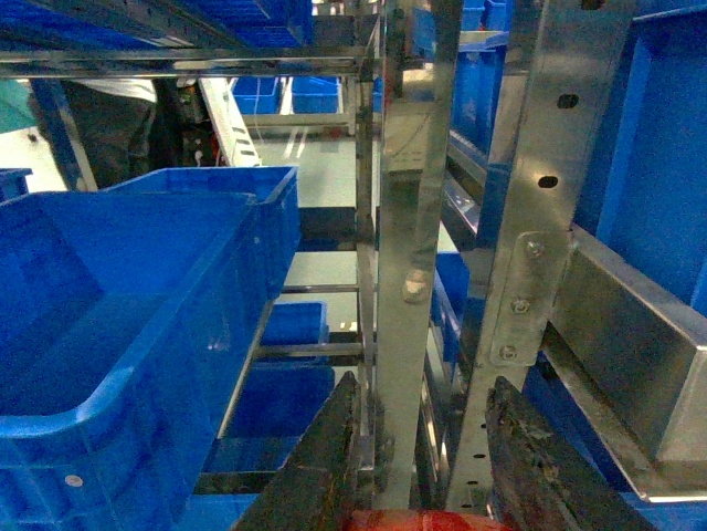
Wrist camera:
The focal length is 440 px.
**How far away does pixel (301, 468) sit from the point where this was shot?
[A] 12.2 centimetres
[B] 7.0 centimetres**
B

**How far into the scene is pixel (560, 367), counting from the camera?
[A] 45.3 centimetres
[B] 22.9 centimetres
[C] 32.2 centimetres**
C

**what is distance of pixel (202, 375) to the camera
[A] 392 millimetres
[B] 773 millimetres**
A

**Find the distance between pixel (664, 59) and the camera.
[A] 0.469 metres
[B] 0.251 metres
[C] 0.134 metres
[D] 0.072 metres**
B

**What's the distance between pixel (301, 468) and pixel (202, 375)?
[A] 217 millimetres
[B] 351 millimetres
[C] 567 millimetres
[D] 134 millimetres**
B

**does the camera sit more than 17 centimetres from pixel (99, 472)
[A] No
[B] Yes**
B

